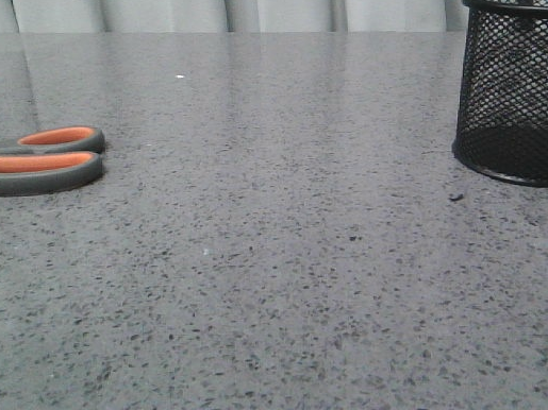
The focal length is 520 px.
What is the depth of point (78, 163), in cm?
30.5
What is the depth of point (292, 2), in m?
0.659
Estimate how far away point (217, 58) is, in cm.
68.5
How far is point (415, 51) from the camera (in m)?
0.675
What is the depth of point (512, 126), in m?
0.280
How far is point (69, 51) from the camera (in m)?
0.683
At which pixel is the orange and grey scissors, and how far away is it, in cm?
(55, 159), 30.2 cm
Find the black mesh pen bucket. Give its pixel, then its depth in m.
(538, 62), 0.263 m
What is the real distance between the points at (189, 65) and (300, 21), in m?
0.156
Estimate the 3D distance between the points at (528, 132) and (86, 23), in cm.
59.0
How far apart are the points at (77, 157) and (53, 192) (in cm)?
3.0
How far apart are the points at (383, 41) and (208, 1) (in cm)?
22.9
